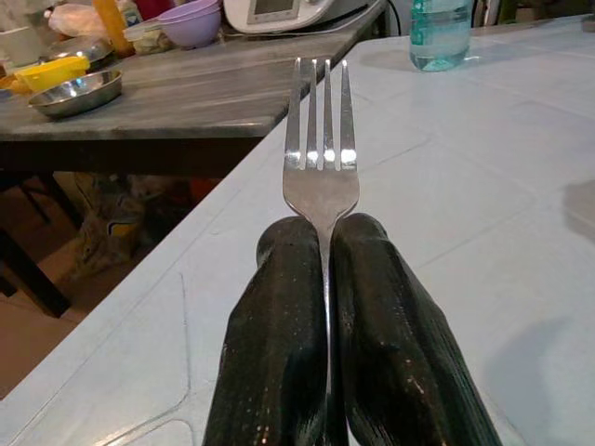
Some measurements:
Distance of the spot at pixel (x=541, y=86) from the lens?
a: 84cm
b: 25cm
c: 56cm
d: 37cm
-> d
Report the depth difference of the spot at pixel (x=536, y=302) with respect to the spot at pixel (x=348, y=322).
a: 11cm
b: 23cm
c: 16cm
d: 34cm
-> a
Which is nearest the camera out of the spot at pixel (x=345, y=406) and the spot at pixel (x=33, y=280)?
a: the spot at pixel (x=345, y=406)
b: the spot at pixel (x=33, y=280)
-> a
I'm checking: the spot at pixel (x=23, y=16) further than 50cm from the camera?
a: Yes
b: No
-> a
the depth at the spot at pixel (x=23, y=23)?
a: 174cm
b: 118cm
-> b
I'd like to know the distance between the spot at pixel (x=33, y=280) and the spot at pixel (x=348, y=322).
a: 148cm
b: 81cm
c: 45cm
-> a
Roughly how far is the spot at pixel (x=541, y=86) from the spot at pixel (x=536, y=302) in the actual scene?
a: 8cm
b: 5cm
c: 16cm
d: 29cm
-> d
